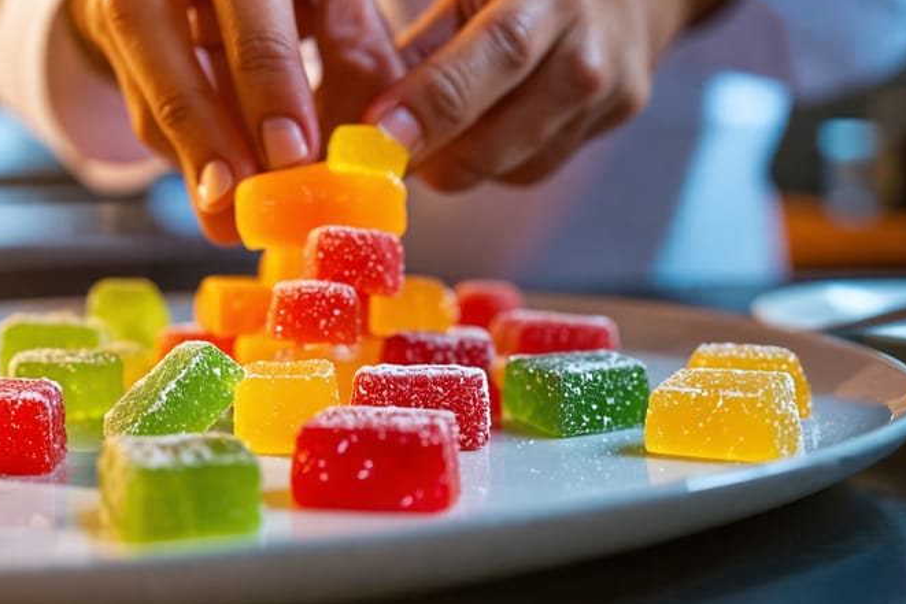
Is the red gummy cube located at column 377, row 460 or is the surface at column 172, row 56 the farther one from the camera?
the surface at column 172, row 56
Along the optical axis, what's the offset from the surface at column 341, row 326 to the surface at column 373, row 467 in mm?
around -124mm
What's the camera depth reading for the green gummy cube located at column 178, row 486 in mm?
around 373mm
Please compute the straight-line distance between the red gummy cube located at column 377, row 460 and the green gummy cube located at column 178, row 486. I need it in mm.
around 47mm
